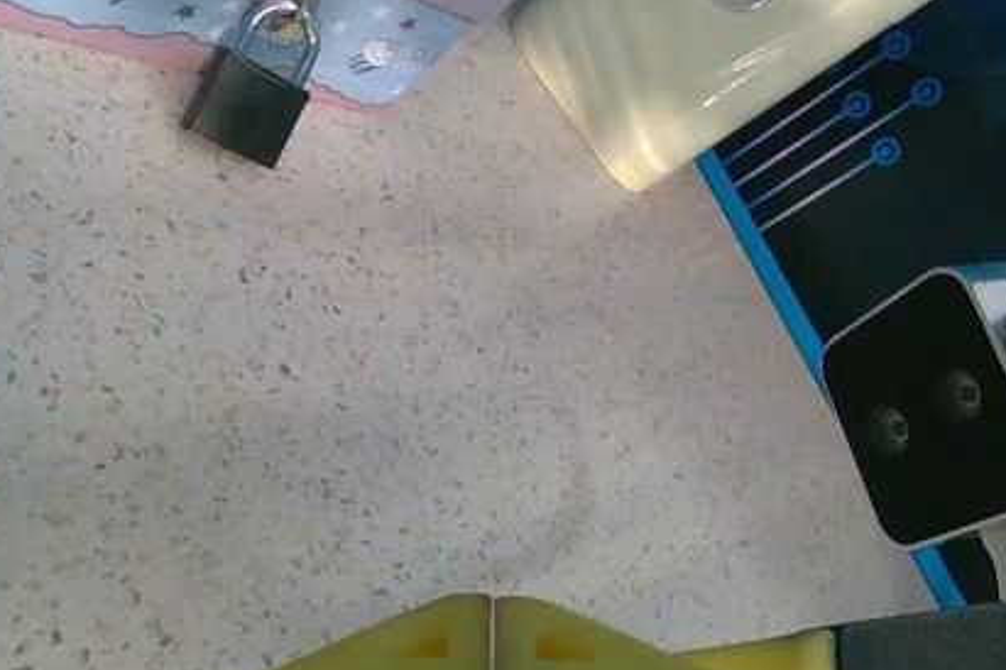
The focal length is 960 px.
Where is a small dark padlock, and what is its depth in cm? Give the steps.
Location: (245, 108)
Edges: (227, 147), (297, 1)
Span in the image = √((297 − 227)² + (147 − 1)²) = 162 px
Actual span ≈ 5.0 cm
Depth = focal length × actual span / span in the image = 960 × 5.0 / 162 = 29.6 cm
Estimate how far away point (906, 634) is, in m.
0.108
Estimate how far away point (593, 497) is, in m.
0.351
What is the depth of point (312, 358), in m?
0.286
